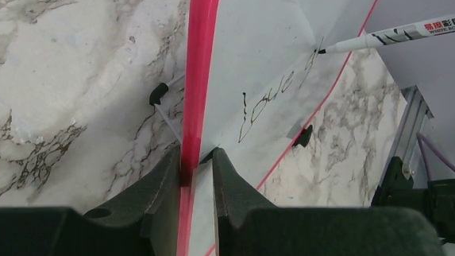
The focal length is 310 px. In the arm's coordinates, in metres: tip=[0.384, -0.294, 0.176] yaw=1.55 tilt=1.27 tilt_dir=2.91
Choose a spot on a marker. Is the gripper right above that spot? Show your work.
Marker: pixel (451, 24)
Where the gripper would land: (104, 185)
Gap right in the image ≈ 0.117 m
Gap up in the image ≈ 0.074 m
Image right, in the arm's axes = (cos(yaw), sin(yaw)) = (cos(1.55), sin(1.55)) = (0.021, 1.000)
Image up, in the arm's axes = (-sin(yaw), cos(yaw)) = (-1.000, 0.021)
Move = gap right × image right + gap up × image up = 0.117 × (0.021, 1.000) + 0.074 × (-1.000, 0.021) = (-0.072, 0.119) m
New position = tip + move = (0.384, -0.294) + (-0.072, 0.119) = (0.312, -0.175) m
Length of the move = √((-0.072)² + 0.119²) = 0.139 m
Lined up (within 0.02 m)? 0.139 ≥ 0.02, so no
